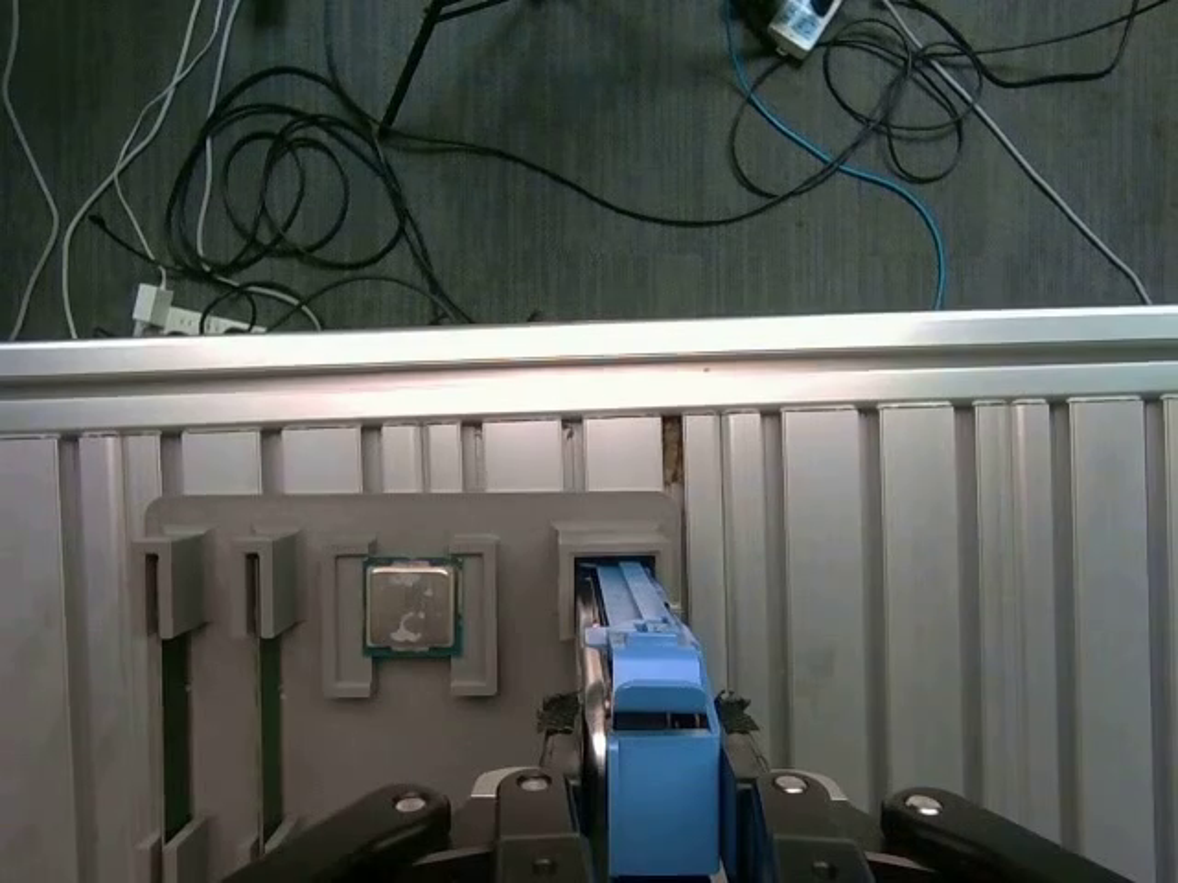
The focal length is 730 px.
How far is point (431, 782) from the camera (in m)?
0.28
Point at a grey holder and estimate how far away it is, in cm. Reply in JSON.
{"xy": [497, 525], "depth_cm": 28.2}
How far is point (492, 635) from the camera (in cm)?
27.3
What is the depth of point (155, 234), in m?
1.12
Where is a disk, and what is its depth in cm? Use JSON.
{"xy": [658, 775], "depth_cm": 12.7}
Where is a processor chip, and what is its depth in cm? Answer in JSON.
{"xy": [411, 607], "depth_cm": 27.0}
